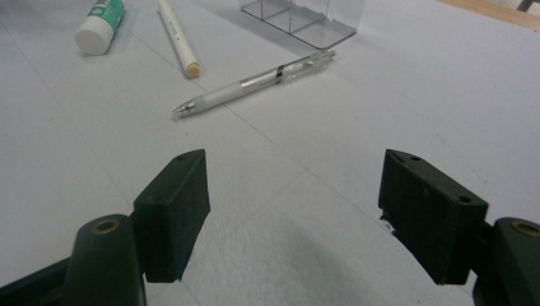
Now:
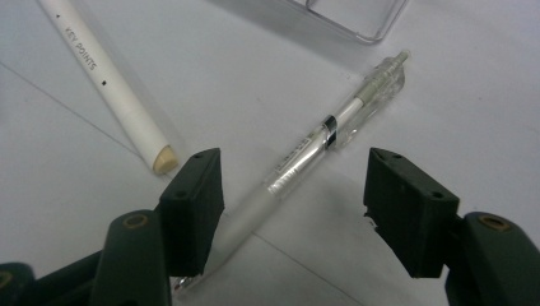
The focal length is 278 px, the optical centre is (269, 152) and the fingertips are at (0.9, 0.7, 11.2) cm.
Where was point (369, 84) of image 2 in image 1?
[309, 58]
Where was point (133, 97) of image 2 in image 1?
[188, 45]
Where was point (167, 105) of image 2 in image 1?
[203, 56]
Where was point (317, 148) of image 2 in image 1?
[270, 75]
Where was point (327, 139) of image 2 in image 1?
[276, 74]
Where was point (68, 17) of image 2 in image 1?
[168, 11]
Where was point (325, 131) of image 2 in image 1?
[276, 69]
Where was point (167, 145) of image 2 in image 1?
[195, 62]
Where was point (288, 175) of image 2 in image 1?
[251, 82]
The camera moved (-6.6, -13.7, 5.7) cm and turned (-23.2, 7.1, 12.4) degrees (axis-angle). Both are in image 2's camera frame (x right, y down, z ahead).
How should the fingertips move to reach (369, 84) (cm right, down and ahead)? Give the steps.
Match in image 1: (309, 58)
Lens distortion: small
With the camera's turn undone = (309, 58) rotated by (23.2, -7.1, -12.4) degrees = (239, -100)
Shift in y = -100 - 84 = -184 px
Pixels from centre = -100 - 152 = -252 px
Depth = (focal length * move down - pixels from centre * move ahead) / shift = (278 * (-13.7) - (-252) * 5.7) / (-184) = (-3808.6 - (-1436.4)) / (-184) = -2372.2 / (-184) = 12.9 cm
Right of the camera = (x - centre x) * depth / focal length = (369 - 269) * 12.9 / 278 = 4.6 cm
Down from the camera = (y - centre y) * depth / focal length = (84 - 152) * 12.9 / 278 = -3.2 cm
Offset = (right, down, depth) - fingertips = (4.6, -3.2, 12.9) - (0.9, 0.7, 11.2) = (3.7, -3.9, 1.7) cm
Between the fingers? no
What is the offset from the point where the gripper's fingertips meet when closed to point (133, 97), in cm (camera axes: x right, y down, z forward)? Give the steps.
Match in image 1: (188, 45)
Lens distortion: small
With the camera's turn undone = (188, 45) rotated by (23.2, -7.1, -12.4) degrees = (74, -95)
Shift in y = -95 - 97 = -192 px
Pixels from centre = -95 - 152 = -247 px
Depth = (focal length * move down - pixels from centre * move ahead) / shift = (278 * (-13.7) - (-247) * 5.7) / (-192) = (-3808.6 - (-1407.9)) / (-192) = -2400.7 / (-192) = 12.5 cm
Right of the camera = (x - centre x) * depth / focal length = (133 - 269) * 12.5 / 278 = -6.1 cm
Down from the camera = (y - centre y) * depth / focal length = (97 - 152) * 12.5 / 278 = -2.5 cm
Offset = (right, down, depth) - fingertips = (-6.1, -2.5, 12.5) - (0.9, 0.7, 11.2) = (-7.0, -3.2, 1.3) cm
Between the fingers? no
